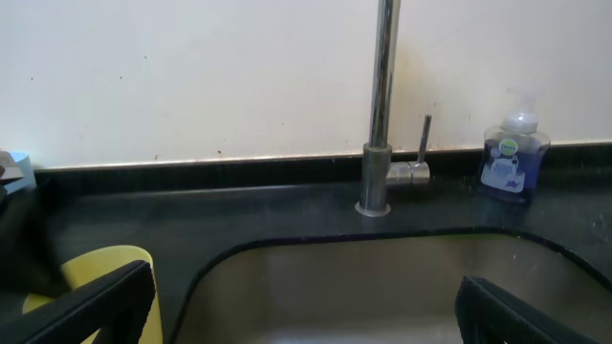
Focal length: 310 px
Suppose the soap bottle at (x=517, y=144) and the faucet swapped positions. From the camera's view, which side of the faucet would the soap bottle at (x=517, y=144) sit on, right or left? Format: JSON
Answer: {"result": "left"}
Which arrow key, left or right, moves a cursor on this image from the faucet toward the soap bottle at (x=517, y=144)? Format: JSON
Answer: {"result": "right"}
